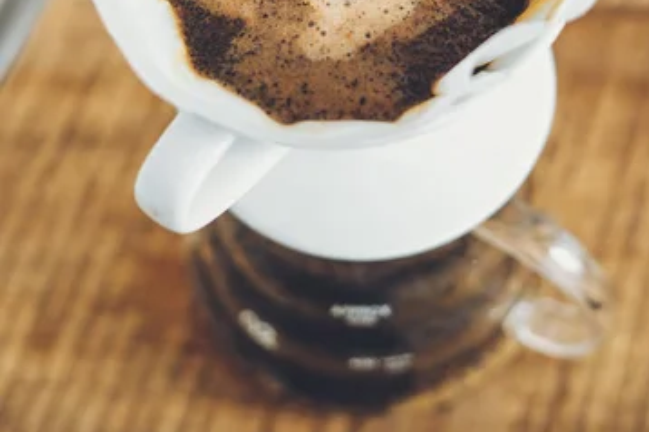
Find the distance between the glass carafe handle near x=559, y=271 and the glass carafe near x=396, y=309.
Answer:
4.8cm.
Quick one: depth of the glass carafe handle near x=559, y=271?
Answer:
55.2cm.
